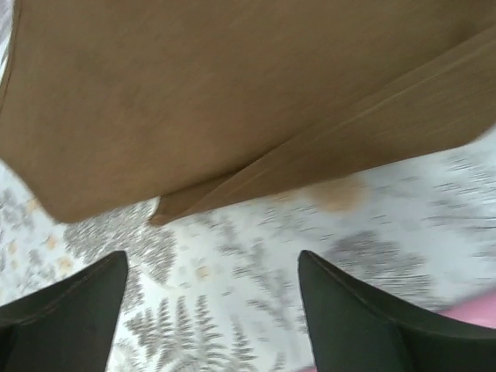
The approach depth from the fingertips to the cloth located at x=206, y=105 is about 5.5 in.
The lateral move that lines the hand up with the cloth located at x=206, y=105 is 0.2 in to the left.
